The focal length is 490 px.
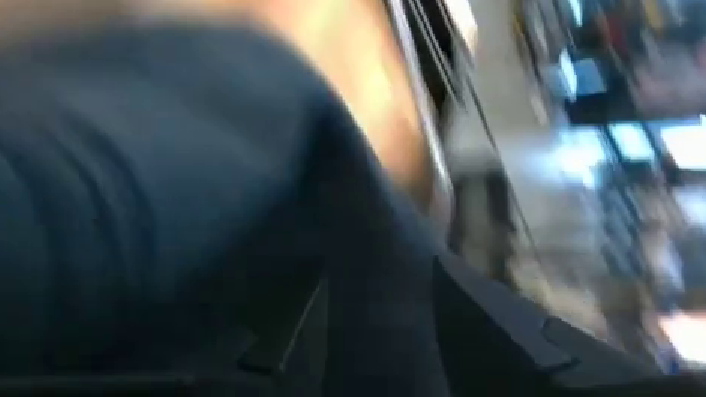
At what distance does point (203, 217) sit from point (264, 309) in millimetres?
67

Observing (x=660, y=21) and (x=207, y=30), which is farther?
(x=660, y=21)

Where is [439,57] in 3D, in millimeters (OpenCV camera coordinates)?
(86, -141, 486)

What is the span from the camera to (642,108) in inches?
124.39

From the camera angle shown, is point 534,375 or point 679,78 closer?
point 534,375

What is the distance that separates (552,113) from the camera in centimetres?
349.9

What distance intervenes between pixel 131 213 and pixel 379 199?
0.243 ft

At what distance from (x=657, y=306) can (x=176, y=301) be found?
3.699 metres

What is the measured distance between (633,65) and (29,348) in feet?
12.181

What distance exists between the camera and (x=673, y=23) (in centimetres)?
303.5

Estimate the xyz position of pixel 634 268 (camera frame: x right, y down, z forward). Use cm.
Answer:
(184.6, 46.2, 321.9)

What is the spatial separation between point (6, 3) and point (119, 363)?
0.470 ft

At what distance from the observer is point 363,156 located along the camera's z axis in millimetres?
164

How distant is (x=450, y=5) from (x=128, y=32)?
441 millimetres

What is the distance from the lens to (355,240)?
0.152m

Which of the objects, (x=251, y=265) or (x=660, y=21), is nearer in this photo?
(x=251, y=265)

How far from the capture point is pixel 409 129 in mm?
458

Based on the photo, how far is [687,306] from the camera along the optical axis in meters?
3.076

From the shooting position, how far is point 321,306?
86mm

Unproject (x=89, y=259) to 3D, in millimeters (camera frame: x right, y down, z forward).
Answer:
(-62, 14, 112)

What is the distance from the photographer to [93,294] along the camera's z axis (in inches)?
4.46

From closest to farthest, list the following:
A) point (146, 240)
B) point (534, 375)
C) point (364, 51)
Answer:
point (534, 375), point (146, 240), point (364, 51)

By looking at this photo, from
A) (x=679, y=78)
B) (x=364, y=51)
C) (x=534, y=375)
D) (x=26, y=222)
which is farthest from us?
(x=679, y=78)
